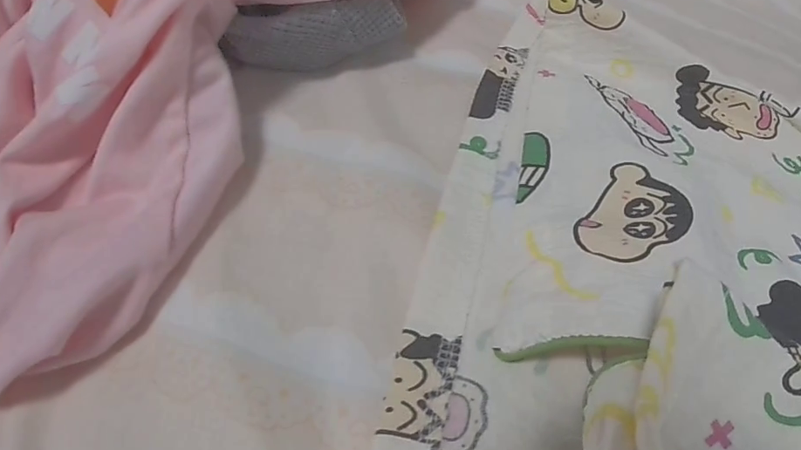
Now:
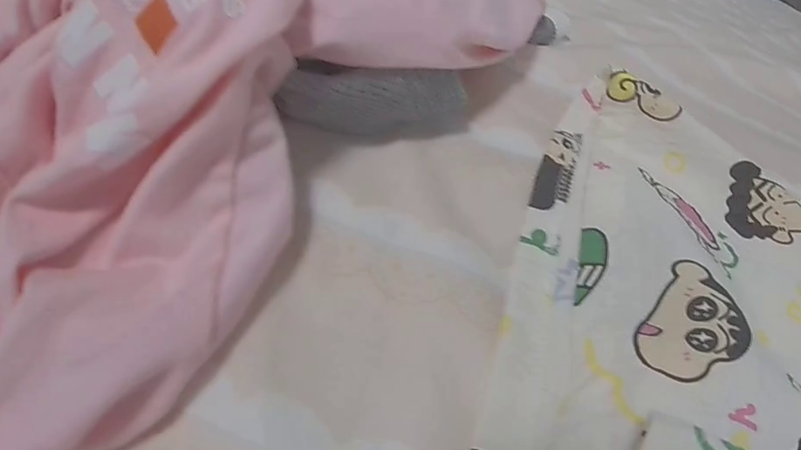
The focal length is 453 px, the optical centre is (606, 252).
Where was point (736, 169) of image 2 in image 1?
[683, 72]
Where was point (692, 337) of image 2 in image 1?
[629, 227]
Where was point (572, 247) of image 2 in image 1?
[514, 151]
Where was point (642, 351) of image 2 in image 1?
[582, 238]
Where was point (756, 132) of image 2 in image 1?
[722, 42]
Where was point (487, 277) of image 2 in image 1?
[425, 180]
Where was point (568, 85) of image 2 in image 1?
[515, 6]
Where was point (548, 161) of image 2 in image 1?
[489, 75]
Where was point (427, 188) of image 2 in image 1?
[372, 109]
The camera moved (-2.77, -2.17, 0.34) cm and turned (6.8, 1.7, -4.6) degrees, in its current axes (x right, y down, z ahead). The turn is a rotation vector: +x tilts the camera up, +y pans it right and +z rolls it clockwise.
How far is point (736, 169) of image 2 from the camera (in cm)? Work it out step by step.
In image 1: (683, 72)
Lens distortion: too large to triangulate
Estimated depth ≈ 24.1 cm
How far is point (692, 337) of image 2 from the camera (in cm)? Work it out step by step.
In image 1: (629, 227)
Lens distortion: small
Without the rotation = (629, 227) rotated by (-6.8, -1.7, 4.6) degrees = (615, 282)
Parallax in x = 615 - 692 = -77 px
Pixels from centre = 615 - 606 = 9 px
Depth = (focal length · move right - pixels from centre · move ahead) / parallax = (453 · (-2.77) - 9 · 0.34) / (-77) = (-1254.81 - 3.06) / (-77) = -1257.87 / (-77) = 16.3 cm
